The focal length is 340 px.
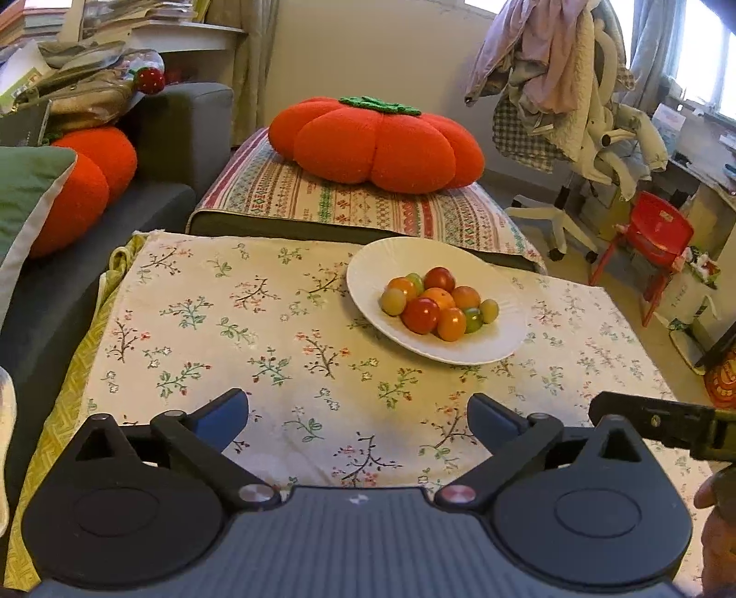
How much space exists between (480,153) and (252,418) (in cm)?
50.8

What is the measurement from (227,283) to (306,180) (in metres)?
0.221

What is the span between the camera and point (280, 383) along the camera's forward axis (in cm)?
29.4

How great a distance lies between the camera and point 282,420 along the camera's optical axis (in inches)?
10.54

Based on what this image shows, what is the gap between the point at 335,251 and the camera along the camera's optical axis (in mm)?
438

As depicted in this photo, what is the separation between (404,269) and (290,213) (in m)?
0.169

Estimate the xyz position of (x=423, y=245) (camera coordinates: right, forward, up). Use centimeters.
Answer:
(8.6, 44.1, 9.0)

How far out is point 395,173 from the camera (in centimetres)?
44.0

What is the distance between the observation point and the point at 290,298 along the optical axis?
37.5 cm

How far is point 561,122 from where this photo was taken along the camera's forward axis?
0.898m

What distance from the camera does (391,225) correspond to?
46.2cm

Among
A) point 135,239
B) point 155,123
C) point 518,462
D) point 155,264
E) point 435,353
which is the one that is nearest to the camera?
point 518,462

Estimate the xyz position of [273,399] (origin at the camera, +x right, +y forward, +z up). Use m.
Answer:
(-0.072, 0.281, -0.073)

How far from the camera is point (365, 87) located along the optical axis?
162.7 cm

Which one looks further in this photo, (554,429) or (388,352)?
(388,352)

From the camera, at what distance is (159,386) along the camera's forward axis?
0.261 meters

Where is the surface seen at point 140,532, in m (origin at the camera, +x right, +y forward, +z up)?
(-0.038, 0.042, -0.038)

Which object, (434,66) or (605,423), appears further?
(434,66)

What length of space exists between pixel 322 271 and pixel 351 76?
5.686ft

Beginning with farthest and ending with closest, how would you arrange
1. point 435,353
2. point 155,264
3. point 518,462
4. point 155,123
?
point 155,123 → point 155,264 → point 435,353 → point 518,462

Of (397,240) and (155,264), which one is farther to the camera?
(397,240)

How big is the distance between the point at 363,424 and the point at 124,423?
8.09 inches

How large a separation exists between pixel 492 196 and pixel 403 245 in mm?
1590
